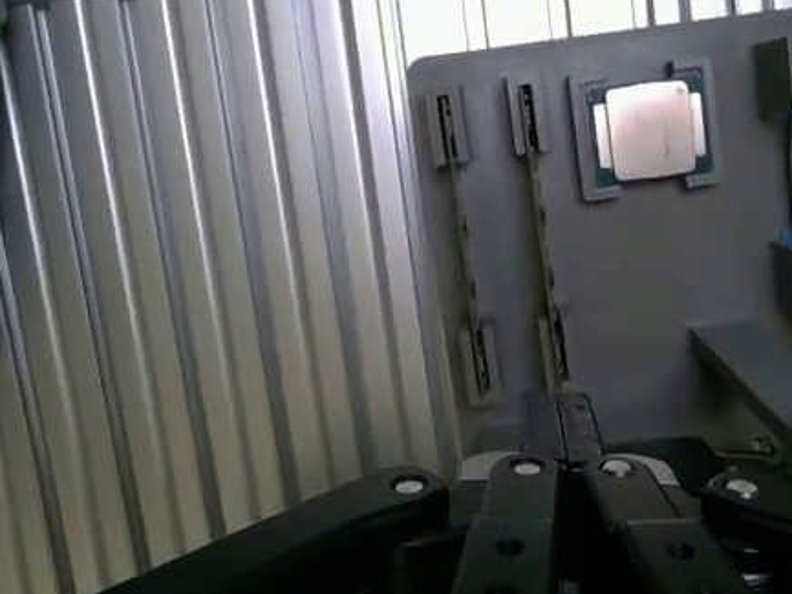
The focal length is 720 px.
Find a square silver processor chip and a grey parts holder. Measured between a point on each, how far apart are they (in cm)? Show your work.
Square silver processor chip: at (652, 132), depth ≈ 32.3 cm
Grey parts holder: at (608, 280), depth ≈ 34.3 cm
Gap in the image plane ≈ 7.0 cm
Depth gap = 34.3 - 32.3 = 2.0 cm
Distance = √(gap in the image plane² + depth gap²) = √(7.0² + 2.0²) = 7.3 cm
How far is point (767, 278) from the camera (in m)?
0.345
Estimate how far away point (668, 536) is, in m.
0.086
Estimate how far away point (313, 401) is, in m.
0.353
